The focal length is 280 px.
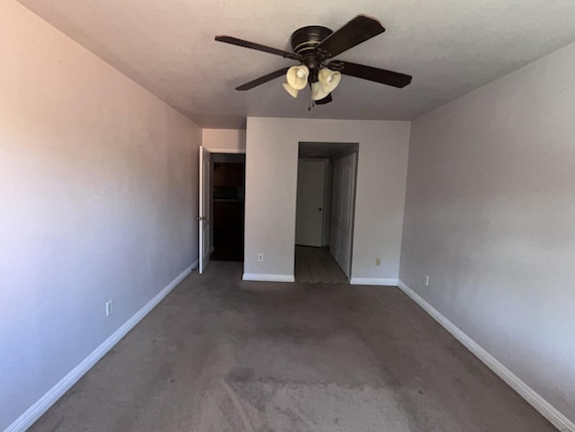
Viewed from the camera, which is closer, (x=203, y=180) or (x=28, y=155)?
(x=28, y=155)

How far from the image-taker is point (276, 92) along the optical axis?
2.77m

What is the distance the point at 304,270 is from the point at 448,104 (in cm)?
311

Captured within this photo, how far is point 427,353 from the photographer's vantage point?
99.2 inches

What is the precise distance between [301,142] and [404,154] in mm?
1470

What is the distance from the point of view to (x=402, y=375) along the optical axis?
222 centimetres

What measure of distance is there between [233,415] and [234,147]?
152 inches

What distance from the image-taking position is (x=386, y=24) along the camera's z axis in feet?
5.16

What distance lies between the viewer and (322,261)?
5.37m

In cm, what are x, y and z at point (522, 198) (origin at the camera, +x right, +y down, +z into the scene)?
(172, -13, 211)

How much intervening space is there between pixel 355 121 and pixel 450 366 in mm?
2987

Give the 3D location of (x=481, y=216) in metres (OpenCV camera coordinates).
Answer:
(1.70, 0.00, 2.51)

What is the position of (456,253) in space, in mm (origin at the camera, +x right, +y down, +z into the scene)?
(1671, 364, 2833)

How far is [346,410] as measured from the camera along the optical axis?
1856mm

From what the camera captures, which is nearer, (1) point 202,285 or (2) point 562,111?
(2) point 562,111

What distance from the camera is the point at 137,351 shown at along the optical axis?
2.34m

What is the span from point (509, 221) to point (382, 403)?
1651 mm

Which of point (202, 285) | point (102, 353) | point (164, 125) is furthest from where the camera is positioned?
point (202, 285)

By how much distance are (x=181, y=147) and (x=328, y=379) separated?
324cm

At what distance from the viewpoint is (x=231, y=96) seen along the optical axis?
2.89m

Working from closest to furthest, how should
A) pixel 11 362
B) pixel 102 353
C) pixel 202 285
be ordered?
pixel 11 362
pixel 102 353
pixel 202 285

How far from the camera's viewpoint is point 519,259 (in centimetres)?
213

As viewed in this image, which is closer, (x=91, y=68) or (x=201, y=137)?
(x=91, y=68)
